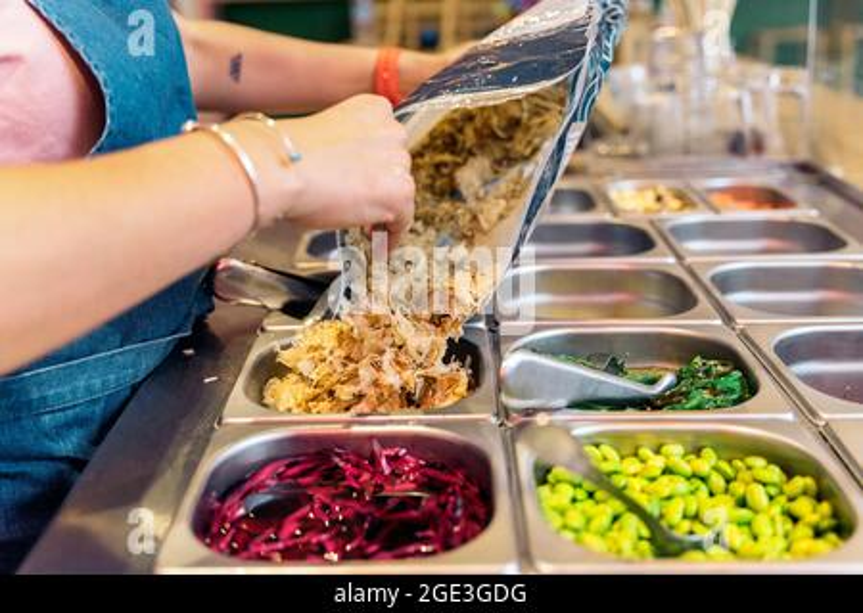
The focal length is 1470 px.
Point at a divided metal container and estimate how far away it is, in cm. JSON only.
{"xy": [296, 439], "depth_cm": 82.5}
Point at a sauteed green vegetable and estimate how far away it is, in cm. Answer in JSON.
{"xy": [689, 384], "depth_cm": 90.7}
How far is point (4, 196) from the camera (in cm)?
66.6
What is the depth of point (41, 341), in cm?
68.4
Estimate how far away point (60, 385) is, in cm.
84.4
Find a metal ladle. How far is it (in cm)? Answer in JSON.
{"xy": [580, 464], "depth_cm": 77.3}
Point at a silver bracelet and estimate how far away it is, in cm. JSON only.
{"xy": [238, 158], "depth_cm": 71.8}
